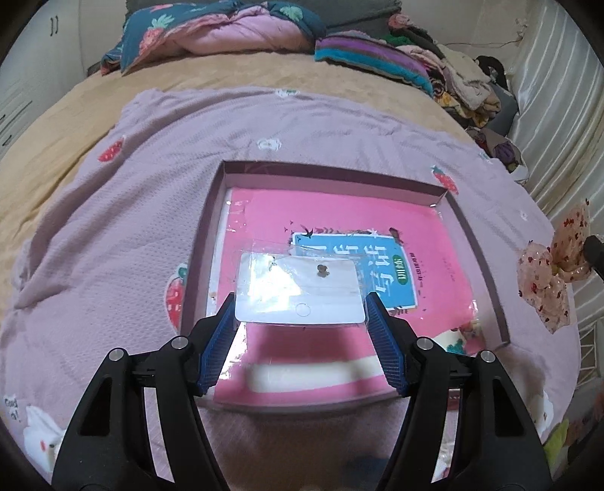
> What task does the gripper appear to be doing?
The gripper seems to be picking up a small clear-wrapped white item from a box, or placing it there.
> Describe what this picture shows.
A black gripper with blue fingertips is at a small white item in clear plastic above a shallow box with a pink and blue inside, which sits on a lavender cloth with strawberry designs on a bed, with pillows and a pile of clothes behind.
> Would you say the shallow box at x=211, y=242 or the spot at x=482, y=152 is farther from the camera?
The more distant is the spot at x=482, y=152.
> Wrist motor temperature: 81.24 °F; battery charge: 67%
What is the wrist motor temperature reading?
The wrist motor temperature is 81.24 °F.
